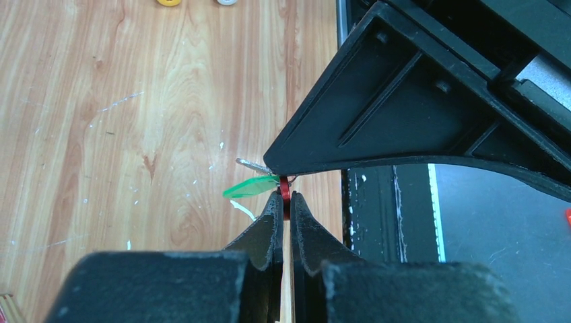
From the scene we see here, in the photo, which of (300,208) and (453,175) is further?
(453,175)

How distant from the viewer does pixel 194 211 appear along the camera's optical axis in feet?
0.92

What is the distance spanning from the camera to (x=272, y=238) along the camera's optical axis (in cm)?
9.0

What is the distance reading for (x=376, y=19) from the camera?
0.10 meters

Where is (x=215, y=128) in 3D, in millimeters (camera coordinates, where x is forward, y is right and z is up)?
(305, -78, 38)

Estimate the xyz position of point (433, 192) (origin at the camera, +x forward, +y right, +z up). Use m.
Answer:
(0.374, 0.184, -0.036)

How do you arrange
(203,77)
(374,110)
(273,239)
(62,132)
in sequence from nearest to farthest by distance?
(273,239), (374,110), (62,132), (203,77)

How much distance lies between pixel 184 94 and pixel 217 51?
0.07 meters

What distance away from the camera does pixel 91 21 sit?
289mm

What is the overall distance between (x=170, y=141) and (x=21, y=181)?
0.12m

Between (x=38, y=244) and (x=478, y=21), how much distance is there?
1.065ft

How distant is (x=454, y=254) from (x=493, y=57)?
1.085ft

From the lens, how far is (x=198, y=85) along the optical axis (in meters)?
0.31

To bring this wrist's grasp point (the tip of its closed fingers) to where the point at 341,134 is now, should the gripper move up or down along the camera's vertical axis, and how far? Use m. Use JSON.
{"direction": "up", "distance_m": 0.030}

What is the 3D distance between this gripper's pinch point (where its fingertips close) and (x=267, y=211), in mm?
35

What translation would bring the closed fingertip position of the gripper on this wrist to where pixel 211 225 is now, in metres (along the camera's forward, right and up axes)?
(0.132, -0.075, -0.042)

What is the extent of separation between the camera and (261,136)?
0.32 meters

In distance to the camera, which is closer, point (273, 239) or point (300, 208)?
point (273, 239)

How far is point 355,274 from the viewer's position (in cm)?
3.3

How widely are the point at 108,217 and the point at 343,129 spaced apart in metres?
0.23

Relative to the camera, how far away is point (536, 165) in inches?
4.14

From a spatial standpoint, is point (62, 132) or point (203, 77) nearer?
point (62, 132)

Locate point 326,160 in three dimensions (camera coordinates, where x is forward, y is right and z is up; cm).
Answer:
(13.1, 1.6, 0.2)

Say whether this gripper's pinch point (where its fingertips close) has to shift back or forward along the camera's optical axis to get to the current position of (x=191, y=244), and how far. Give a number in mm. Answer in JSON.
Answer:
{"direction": "forward", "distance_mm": 123}

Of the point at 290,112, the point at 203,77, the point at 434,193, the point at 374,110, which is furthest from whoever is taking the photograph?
the point at 434,193

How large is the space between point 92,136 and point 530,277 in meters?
0.56

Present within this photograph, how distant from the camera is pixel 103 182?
0.855ft
